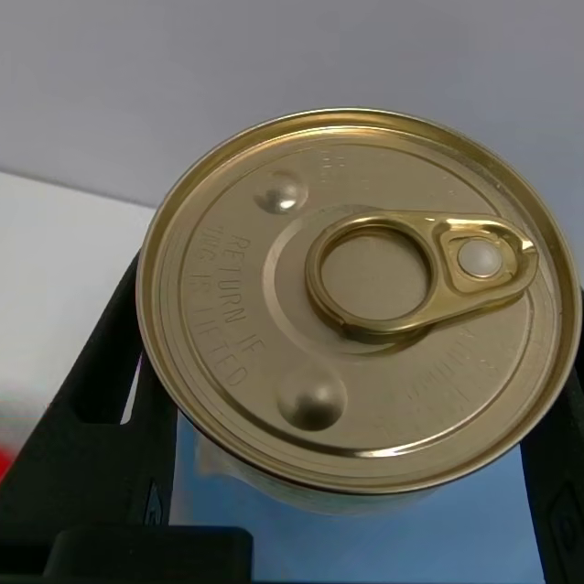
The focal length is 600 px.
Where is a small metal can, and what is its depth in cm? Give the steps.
Position in the image: (360, 297)
Endpoints: (170, 395), (545, 207)
Size in the image = sqrt((545 - 170)**2 + (395 - 207)**2) = 419 px
Actual size ~ 6.6 cm
Depth = focal length * actual size / size in the image = 600 * 6.6 / 419 = 9.5 cm
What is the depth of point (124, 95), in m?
0.308
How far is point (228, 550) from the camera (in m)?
0.062
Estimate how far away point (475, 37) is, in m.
0.225
